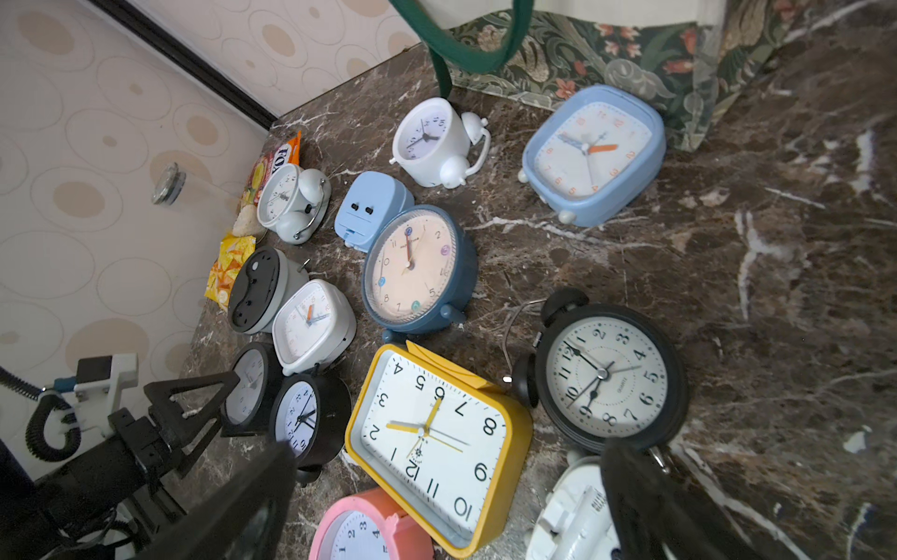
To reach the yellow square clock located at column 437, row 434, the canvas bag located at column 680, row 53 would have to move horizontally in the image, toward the left.
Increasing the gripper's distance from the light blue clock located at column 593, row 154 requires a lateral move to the left.
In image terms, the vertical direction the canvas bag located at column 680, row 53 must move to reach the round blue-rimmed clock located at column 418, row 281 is down.
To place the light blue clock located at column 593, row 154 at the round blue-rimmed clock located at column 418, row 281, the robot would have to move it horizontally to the left in the image.
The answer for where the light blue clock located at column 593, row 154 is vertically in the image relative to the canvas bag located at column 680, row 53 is down.
